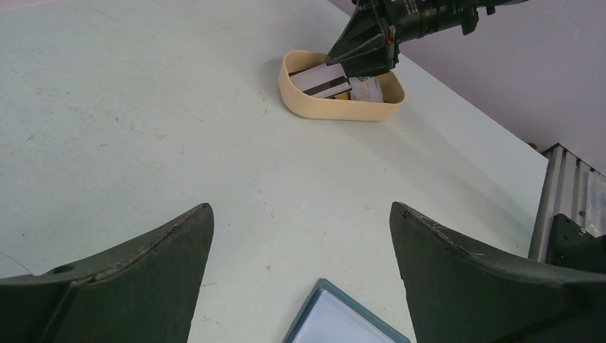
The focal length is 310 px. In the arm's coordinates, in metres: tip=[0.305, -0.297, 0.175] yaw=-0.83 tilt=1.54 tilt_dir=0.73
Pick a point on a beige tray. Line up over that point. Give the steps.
Beige tray: at (312, 107)
Where the gripper would land: (249, 300)
Offset right in the picture ≈ 0.054 m
Offset up in the picture ≈ 0.244 m
Picture right, in the arm's axes = (cos(yaw), sin(yaw)) = (cos(-0.83), sin(-0.83)) = (0.675, -0.738)
Picture up, in the arm's axes = (-sin(yaw), cos(yaw)) = (0.738, 0.675)
Move = offset right × picture right + offset up × picture up = 0.054 × (0.675, -0.738) + 0.244 × (0.738, 0.675) = (0.217, 0.125) m
New position = tip + move = (0.305, -0.297) + (0.217, 0.125) = (0.522, -0.172) m
Distance to move = √(0.217² + 0.125²) = 0.250 m
Lined up already (within 0.02 m)? 0.250 ≥ 0.02, so no
